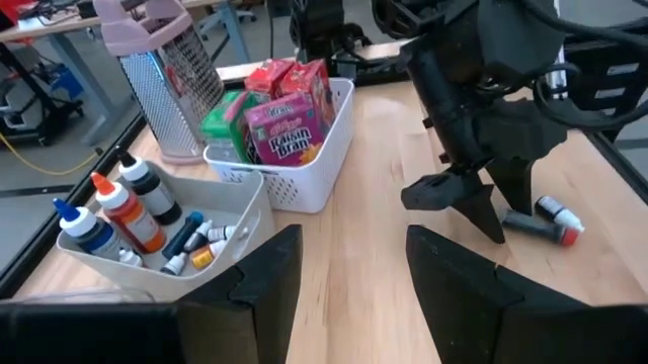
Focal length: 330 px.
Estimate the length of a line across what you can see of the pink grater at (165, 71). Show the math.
True size ≈ 12.5 cm
Edge pixels: (133, 88), (206, 51)
Size in the image = √((206 − 133)² + (88 − 51)²) = 82 px
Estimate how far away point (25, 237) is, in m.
1.808
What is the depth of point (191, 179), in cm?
41.0
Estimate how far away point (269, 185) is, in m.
0.381
